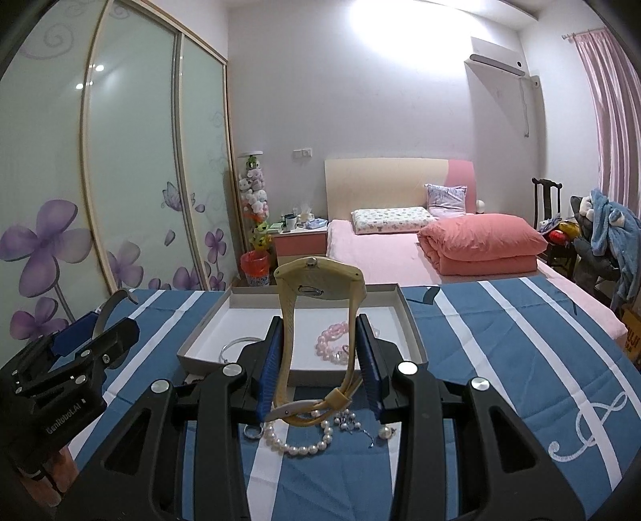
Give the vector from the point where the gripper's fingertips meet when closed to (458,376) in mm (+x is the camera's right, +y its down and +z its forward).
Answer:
(175, 112, 125)

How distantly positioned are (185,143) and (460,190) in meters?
2.332

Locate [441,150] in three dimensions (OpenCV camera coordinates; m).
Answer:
(1.171, -1.055, 2.017)

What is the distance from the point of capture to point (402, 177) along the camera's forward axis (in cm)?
208.6

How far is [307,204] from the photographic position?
2300mm

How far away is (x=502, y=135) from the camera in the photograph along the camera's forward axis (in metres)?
1.861

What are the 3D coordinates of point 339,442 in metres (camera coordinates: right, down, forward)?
(0.019, 0.183, 0.199)

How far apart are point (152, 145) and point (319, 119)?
148.4 centimetres

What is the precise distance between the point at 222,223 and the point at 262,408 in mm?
2157

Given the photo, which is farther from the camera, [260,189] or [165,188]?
[260,189]

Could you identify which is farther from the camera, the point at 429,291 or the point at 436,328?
the point at 429,291

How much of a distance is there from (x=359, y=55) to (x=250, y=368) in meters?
2.635

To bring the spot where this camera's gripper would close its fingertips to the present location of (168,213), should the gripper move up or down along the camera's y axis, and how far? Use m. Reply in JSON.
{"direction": "up", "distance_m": 0.325}

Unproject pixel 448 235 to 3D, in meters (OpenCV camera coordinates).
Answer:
(0.642, -0.126, 1.119)

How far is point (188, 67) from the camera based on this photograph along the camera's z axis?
124.0cm

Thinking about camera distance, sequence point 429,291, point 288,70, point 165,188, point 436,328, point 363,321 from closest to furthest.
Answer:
point 363,321, point 436,328, point 429,291, point 165,188, point 288,70

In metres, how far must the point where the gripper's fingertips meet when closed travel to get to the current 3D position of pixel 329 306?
0.319

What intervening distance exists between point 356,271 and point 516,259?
137.7 cm

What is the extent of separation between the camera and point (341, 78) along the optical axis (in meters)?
1.855

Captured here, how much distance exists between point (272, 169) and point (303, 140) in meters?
0.402

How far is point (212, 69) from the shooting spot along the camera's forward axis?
1.583m

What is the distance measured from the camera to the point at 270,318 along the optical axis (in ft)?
1.385

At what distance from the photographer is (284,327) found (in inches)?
4.35

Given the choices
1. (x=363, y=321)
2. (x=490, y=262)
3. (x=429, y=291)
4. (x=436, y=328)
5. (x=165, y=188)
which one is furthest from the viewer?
(x=165, y=188)

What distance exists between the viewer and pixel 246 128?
81.48 inches

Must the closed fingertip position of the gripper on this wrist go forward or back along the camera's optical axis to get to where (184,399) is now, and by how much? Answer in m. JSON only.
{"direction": "back", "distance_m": 0.068}

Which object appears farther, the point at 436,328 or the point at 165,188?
the point at 165,188
